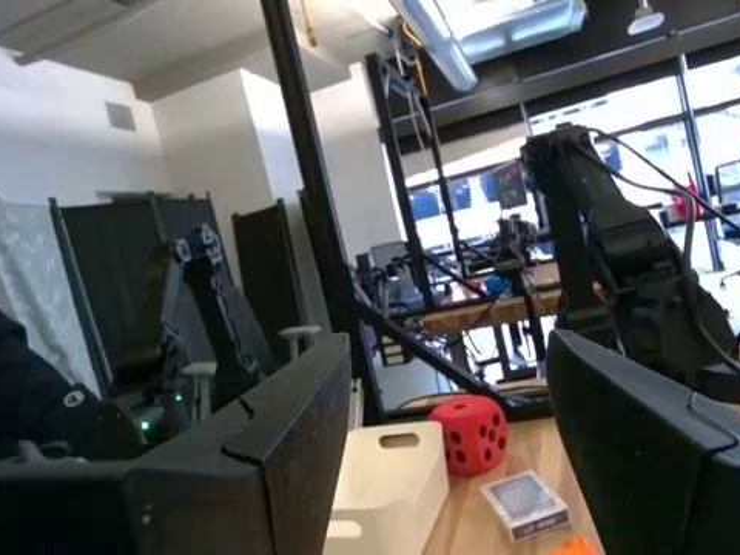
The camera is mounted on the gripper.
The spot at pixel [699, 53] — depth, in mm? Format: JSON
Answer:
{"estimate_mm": 4104}
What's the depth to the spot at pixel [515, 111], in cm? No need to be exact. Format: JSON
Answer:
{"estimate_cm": 473}
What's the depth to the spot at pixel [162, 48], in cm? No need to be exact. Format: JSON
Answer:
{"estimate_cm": 406}
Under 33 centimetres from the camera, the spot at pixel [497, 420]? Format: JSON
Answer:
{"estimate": false}
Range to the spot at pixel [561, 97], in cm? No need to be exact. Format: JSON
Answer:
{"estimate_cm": 459}
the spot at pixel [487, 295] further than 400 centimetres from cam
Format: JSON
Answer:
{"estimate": false}
